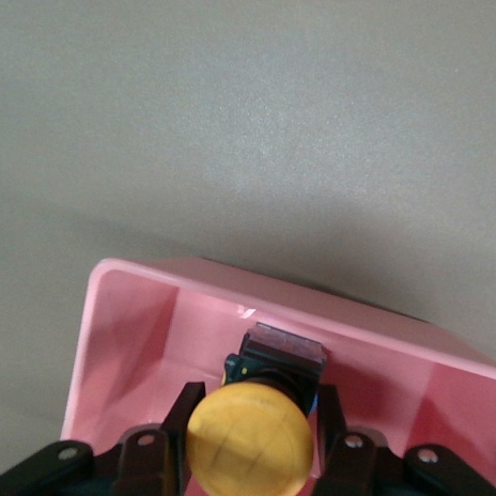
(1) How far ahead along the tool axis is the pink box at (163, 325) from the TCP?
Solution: 3.1 cm from the fingertips.
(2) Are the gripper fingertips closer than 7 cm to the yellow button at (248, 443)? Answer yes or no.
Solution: yes
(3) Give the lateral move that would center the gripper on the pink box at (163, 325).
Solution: 4.8 cm left, roughly.
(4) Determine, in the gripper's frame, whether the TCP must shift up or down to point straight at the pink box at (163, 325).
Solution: Go up.
